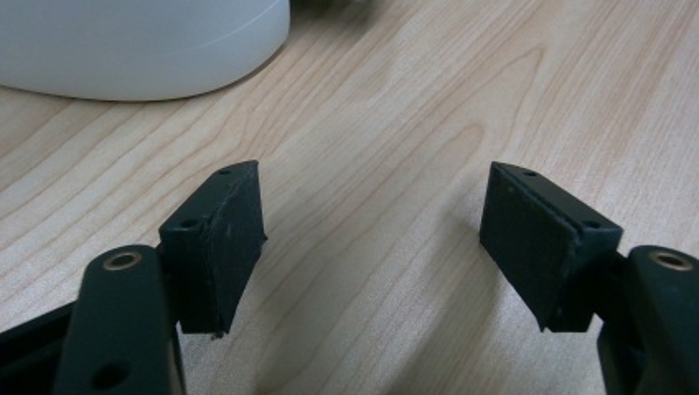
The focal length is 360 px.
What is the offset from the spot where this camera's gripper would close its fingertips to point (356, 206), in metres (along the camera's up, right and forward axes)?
(-0.007, -0.002, 0.002)

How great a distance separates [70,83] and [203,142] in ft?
0.153

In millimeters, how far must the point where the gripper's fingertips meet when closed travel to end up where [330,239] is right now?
20

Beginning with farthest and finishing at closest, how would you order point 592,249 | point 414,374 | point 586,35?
point 586,35 > point 414,374 > point 592,249

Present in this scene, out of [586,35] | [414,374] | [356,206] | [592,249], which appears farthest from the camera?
[586,35]

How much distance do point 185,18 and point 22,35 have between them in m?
0.047

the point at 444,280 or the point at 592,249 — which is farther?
the point at 444,280

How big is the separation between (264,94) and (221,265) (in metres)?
0.077

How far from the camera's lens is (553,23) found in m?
0.147

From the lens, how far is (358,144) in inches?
4.71

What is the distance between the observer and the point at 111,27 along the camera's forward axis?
0.098m

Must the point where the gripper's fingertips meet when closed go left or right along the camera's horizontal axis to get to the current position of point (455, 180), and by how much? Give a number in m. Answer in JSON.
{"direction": "right", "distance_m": 0.029}

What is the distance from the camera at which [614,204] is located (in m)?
0.111

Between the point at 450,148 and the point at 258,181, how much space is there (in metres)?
0.065

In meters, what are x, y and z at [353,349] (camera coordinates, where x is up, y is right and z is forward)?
(-0.039, 0.001, 0.092)

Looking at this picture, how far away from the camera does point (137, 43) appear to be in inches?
4.05

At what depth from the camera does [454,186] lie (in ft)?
0.371

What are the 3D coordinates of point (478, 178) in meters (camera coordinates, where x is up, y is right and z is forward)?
(0.006, 0.041, 0.115)

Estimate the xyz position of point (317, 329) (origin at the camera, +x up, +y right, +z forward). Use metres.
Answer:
(-0.035, -0.009, 0.094)

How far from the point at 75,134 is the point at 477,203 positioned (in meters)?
0.135

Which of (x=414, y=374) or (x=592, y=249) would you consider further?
(x=414, y=374)

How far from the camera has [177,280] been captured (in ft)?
0.221

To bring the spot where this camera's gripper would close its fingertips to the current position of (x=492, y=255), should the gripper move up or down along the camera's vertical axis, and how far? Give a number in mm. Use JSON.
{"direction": "down", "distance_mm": 21}

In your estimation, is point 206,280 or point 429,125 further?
point 429,125

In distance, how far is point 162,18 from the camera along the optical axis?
98mm

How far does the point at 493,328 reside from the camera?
0.095m

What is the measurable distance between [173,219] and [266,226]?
41 millimetres
